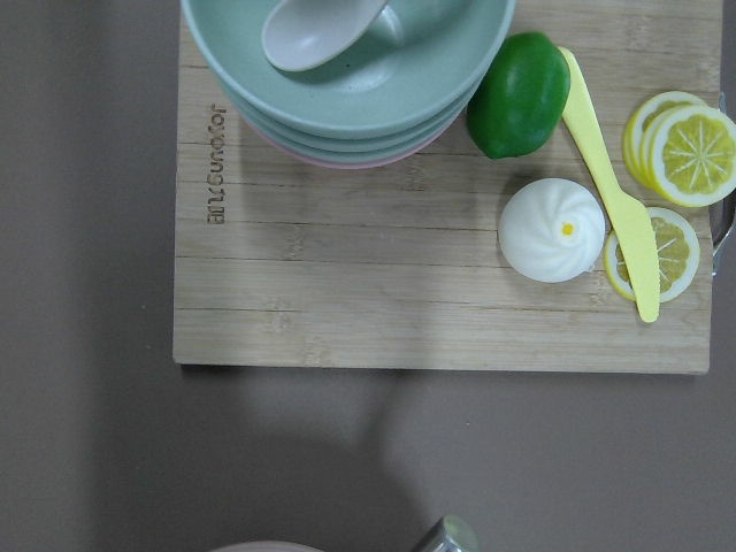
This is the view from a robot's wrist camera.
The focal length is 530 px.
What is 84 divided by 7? 84 divided by 7 is 12.
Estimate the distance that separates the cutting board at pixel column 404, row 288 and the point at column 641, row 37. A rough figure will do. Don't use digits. Two hundred thirteen millimetres.
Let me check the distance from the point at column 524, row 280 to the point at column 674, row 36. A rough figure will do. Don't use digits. One hundred seventy-eight millimetres.
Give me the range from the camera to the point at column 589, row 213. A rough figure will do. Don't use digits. Two hundred ninety-four millimetres.
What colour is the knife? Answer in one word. Yellow
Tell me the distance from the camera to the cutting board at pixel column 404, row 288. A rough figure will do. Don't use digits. Three hundred twenty-two millimetres.
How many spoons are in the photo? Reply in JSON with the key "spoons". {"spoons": 1}
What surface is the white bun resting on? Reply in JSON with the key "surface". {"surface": "wooden cutting board"}
